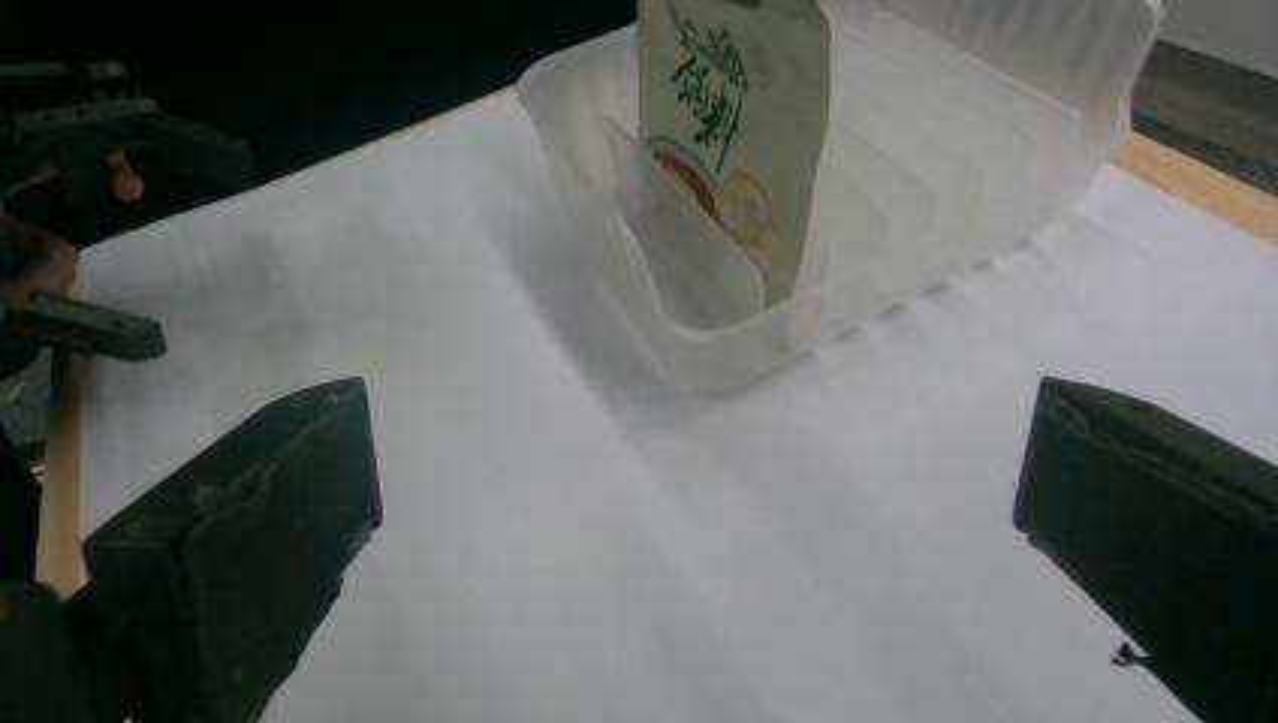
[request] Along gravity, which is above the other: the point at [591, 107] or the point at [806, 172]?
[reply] point at [806, 172]
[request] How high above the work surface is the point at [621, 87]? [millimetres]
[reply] 70
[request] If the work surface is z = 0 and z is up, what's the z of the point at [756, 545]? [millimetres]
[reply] 0
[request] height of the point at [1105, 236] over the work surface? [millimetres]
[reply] 0
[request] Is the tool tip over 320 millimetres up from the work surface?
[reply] no
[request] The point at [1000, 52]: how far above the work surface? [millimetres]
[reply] 49
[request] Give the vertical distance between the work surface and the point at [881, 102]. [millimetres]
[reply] 46
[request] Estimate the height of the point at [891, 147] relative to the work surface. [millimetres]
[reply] 45
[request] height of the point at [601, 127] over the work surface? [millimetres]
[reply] 56
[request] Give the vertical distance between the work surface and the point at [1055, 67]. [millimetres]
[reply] 53
